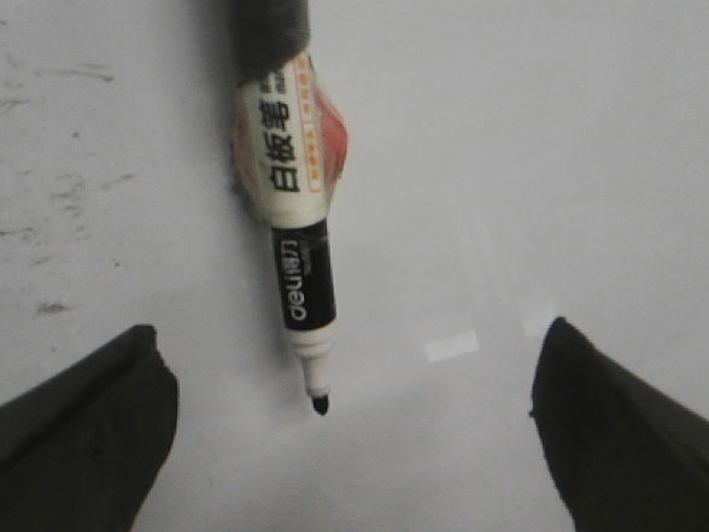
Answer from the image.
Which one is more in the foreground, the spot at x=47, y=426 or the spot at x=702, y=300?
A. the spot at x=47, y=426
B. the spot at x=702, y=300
A
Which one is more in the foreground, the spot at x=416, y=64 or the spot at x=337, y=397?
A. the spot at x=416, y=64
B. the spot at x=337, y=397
A
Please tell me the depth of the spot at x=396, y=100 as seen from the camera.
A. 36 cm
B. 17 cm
B
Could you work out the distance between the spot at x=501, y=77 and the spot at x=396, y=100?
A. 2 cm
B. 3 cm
B
